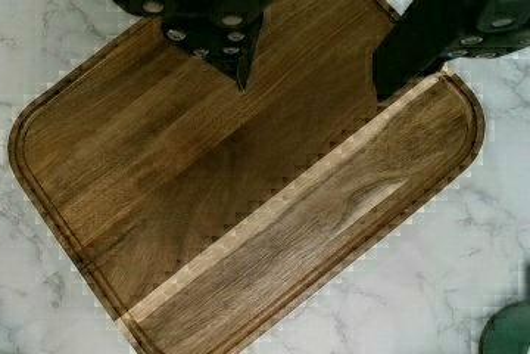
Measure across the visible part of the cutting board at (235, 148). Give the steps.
True size ≈ 37.1 cm
Edges: (80, 269), (385, 33)
Apparent size = √((385 − 80)² + (269 − 33)²) = 386 px
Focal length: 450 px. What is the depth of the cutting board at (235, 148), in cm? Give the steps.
Depth = focal length × true size / apparent size = 450 × 37.1 / 386 = 43.3 cm
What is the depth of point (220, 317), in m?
0.409
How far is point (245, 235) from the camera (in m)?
0.419
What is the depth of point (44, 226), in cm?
44.5
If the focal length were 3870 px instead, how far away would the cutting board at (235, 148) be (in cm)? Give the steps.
Depth = focal length × true size / apparent size = 3870 × 37.1 / 386 = 372.0 cm
